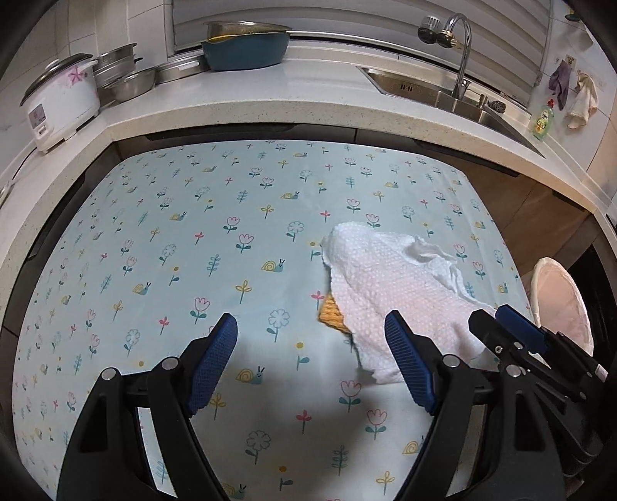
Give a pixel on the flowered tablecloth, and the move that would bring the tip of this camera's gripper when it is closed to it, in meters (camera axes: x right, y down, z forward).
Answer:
(192, 239), offset (-0.121, -0.046, 0.096)

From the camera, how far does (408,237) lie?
8.95 inches

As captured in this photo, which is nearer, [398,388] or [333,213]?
[398,388]

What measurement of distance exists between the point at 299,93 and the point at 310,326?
362 mm

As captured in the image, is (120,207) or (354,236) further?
(120,207)

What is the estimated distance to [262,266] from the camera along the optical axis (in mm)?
211

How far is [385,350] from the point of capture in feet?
0.51

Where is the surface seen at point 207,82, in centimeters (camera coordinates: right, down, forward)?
(-24.6, -40.6, 43.0)

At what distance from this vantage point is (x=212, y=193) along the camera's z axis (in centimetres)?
27.2

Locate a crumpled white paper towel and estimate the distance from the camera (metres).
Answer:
[390,277], 0.184 metres

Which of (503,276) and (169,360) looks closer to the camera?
(169,360)

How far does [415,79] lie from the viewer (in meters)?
0.65

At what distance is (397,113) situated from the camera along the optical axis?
0.32 meters

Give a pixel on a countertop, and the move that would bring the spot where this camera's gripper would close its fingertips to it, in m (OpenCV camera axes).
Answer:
(270, 103), offset (-0.061, -0.263, 0.186)

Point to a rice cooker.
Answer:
(59, 103)

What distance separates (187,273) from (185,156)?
24.0 centimetres

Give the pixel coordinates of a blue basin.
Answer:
(246, 48)

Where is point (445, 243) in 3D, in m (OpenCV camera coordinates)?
(0.154, -0.007, 0.237)

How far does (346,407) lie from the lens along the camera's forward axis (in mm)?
140

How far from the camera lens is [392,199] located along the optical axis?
0.910ft

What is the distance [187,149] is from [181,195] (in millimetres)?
142

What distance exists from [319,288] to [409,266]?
8.2 cm

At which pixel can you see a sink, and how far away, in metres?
[436, 90], 0.634 metres
